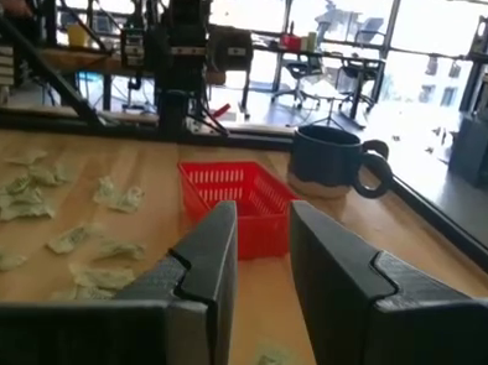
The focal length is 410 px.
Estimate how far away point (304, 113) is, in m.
3.97
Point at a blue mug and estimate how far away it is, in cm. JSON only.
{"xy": [330, 154], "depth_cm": 57.2}
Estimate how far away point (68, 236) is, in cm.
42.1
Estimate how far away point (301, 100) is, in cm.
413.9
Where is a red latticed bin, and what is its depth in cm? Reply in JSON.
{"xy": [217, 181], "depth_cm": 52.6}
